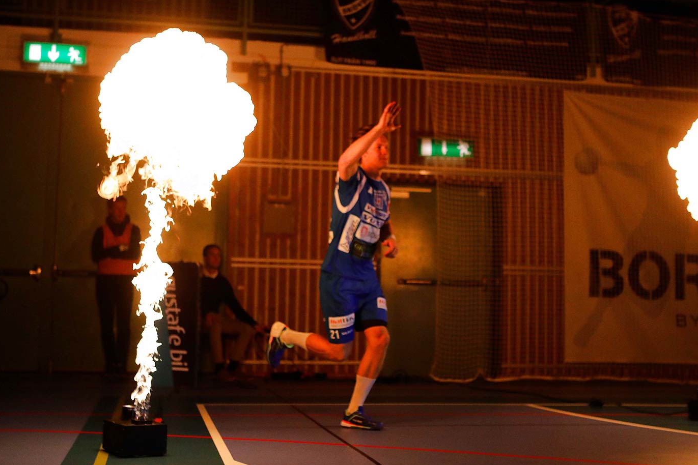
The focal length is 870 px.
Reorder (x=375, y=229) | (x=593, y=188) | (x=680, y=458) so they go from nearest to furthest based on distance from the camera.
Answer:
(x=680, y=458)
(x=375, y=229)
(x=593, y=188)

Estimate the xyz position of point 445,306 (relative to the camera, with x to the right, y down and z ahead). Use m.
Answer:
(1.37, 1.05, 12.46)

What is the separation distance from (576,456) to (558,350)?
7313 millimetres

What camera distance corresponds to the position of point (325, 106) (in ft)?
39.9

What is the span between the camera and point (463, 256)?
12.6 meters

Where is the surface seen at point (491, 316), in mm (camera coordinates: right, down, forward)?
(2038, 1208, 12527)

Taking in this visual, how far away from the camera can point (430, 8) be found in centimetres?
1208

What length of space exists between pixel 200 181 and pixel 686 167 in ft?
15.7

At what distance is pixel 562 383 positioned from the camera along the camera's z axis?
12.1m

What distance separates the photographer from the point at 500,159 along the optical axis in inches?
495

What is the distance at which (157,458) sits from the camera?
16.4ft

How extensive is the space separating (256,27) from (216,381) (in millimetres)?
4969

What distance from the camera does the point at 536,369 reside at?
12.4 metres

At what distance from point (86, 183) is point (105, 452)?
6.98 meters

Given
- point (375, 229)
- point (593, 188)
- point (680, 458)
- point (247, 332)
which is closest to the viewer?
point (680, 458)

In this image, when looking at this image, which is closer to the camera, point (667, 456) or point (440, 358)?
point (667, 456)

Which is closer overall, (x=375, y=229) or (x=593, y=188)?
(x=375, y=229)

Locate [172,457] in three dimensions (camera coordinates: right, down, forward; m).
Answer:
(-1.01, 1.29, 5.03)

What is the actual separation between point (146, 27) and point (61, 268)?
358 centimetres

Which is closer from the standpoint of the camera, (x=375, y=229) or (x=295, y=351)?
(x=375, y=229)

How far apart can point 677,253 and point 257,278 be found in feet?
19.9

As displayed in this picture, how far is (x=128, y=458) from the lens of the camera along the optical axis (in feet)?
16.3

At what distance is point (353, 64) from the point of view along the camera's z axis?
1194cm
